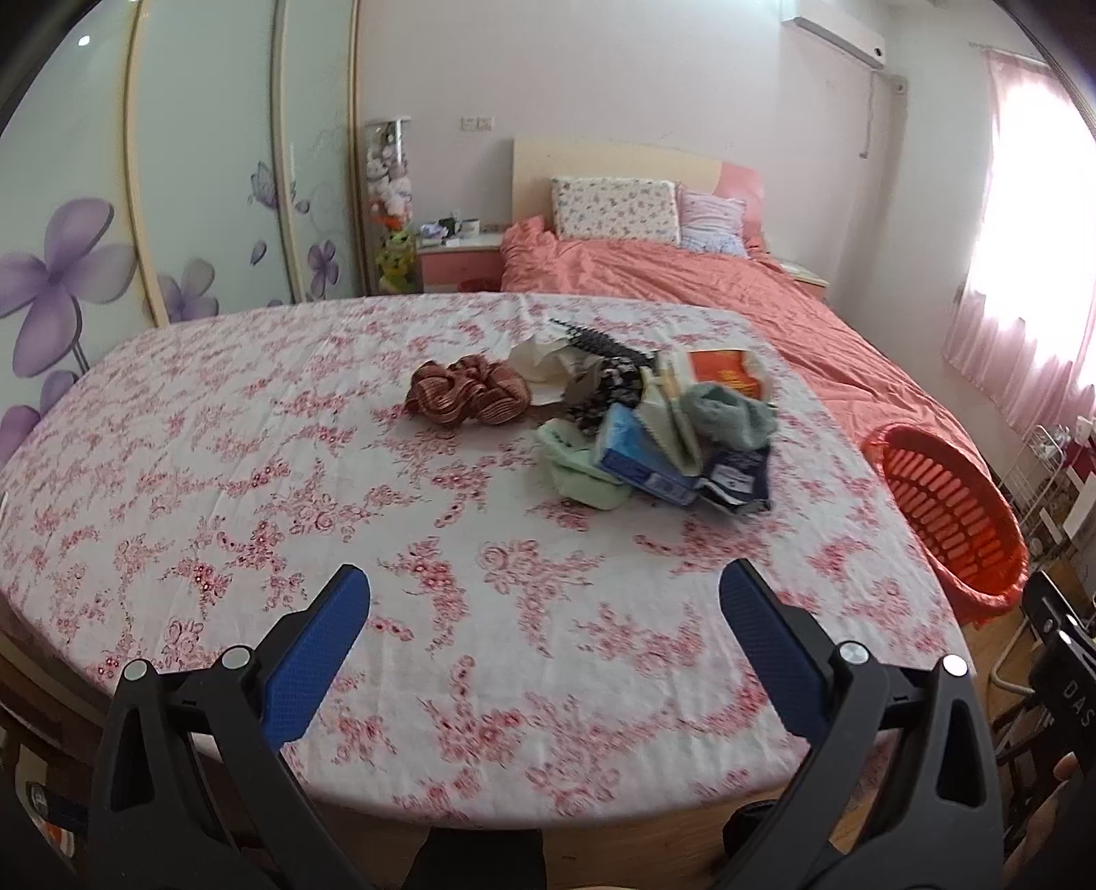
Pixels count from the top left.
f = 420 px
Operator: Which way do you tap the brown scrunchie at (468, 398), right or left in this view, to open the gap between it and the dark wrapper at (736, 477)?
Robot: Left
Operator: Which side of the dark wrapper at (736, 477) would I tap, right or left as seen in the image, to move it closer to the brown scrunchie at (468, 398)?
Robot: Right
